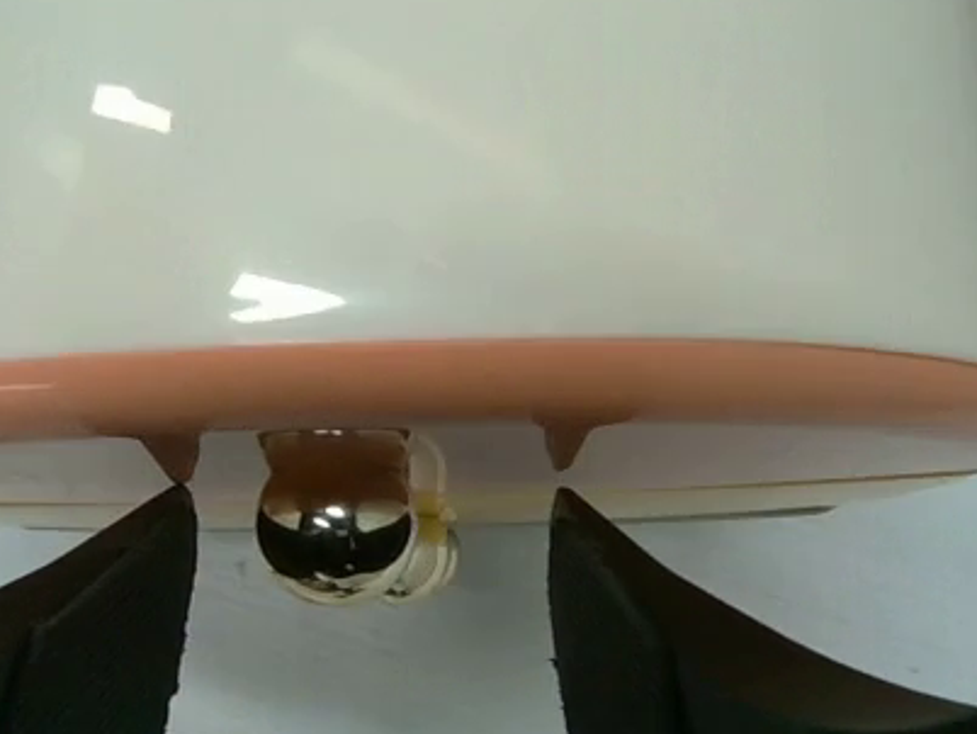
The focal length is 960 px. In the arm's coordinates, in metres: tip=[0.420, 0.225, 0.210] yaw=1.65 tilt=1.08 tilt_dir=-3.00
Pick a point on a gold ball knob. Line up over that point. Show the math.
Gold ball knob: pixel (339, 514)
Going straight down, the gripper lands at: (368, 511)
Error right in the image ≈ -0.004 m
Error up in the image ≈ -0.001 m
Image right, in the arm's axes = (cos(yaw), sin(yaw)) = (cos(1.65), sin(1.65)) = (-0.079, 0.997)
Image up, in the arm's axes = (-sin(yaw), cos(yaw)) = (-0.997, -0.079)
Move = error right * image right + error up * image up = -0.004 * (-0.079, 0.997) + (-0.001) * (-0.997, -0.079) = (0.001, -0.004) m
New position = tip + move = (0.420, 0.225) + (0.001, -0.004) = (0.421, 0.221) m
Length of the move = sqrt(0.001^2 + (-0.004)^2) = 0.004 m
Lined up already (within 0.02 m)? 0.004 < 0.02, so yes
